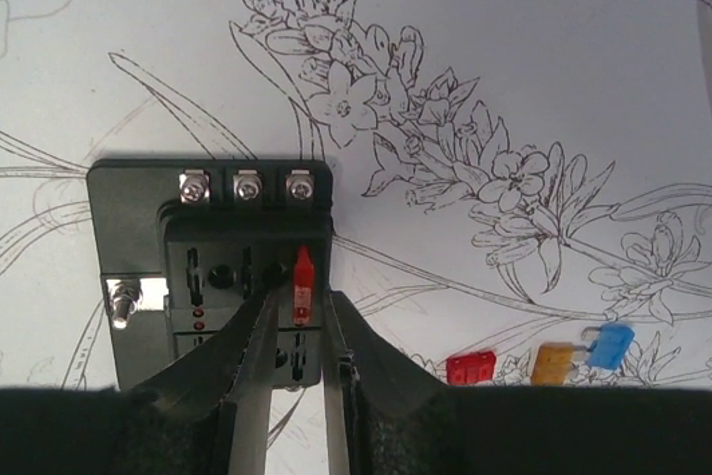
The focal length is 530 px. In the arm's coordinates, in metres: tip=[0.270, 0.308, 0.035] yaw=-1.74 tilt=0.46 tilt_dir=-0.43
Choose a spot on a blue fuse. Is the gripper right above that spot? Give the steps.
Blue fuse: pixel (610, 341)
Going straight down, the gripper lands at: (286, 301)
Gap right in the image ≈ 0.127 m
Gap up in the image ≈ -0.044 m
Image right, in the arm's axes = (cos(yaw), sin(yaw)) = (cos(-1.74), sin(-1.74)) = (-0.168, -0.986)
Image up, in the arm's axes = (-sin(yaw), cos(yaw)) = (0.986, -0.168)
Move = gap right × image right + gap up × image up = 0.127 × (-0.168, -0.986) + (-0.044) × (0.986, -0.168) = (-0.065, -0.118) m
Target = tip + move = (0.270, 0.308) + (-0.065, -0.118) = (0.205, 0.190) m
Length of the move = √((-0.065)² + (-0.118)²) = 0.135 m
Lined up (within 0.02 m)? 0.135 ≥ 0.02, so no
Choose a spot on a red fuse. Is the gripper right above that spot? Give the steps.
Red fuse: pixel (304, 269)
Going straight down, the gripper lands at: (286, 301)
Gap right in the image ≈ 0.005 m
Gap up in the image ≈ 0.010 m
Image right, in the arm's axes = (cos(yaw), sin(yaw)) = (cos(-1.74), sin(-1.74)) = (-0.168, -0.986)
Image up, in the arm's axes = (-sin(yaw), cos(yaw)) = (0.986, -0.168)
Move = gap right × image right + gap up × image up = 0.005 × (-0.168, -0.986) + 0.010 × (0.986, -0.168) = (0.009, -0.007) m
Target = tip + move = (0.270, 0.308) + (0.009, -0.007) = (0.279, 0.301) m
Length of the move = √(0.009² + (-0.007)²) = 0.011 m
Lined up (within 0.02 m)? 0.011 < 0.02, so yes
